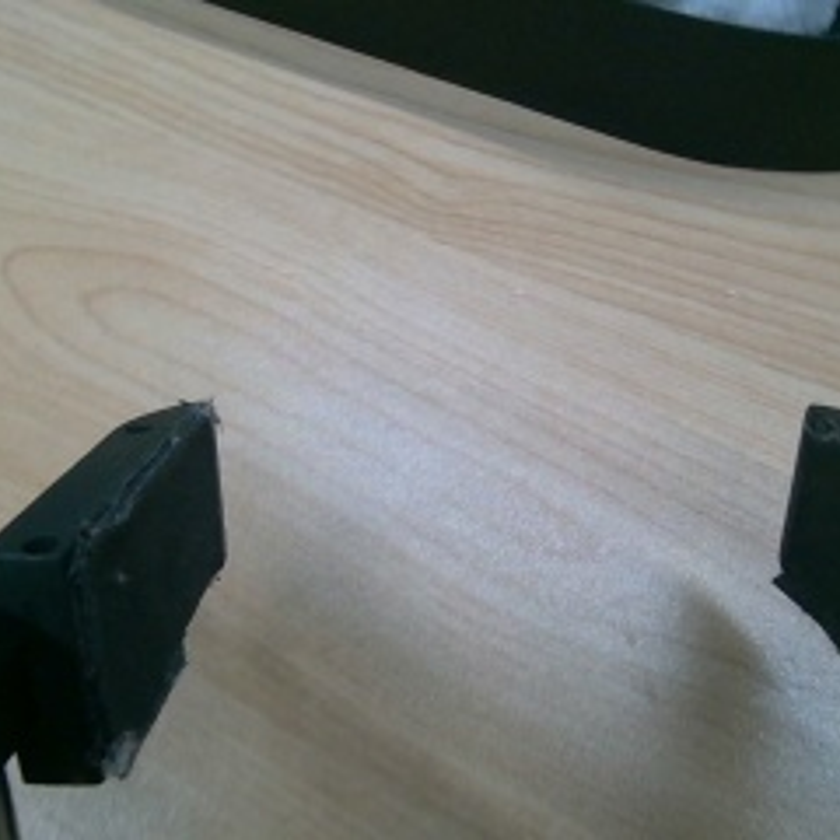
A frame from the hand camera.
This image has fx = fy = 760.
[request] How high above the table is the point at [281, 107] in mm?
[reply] 0 millimetres
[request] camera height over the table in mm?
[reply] 108 millimetres
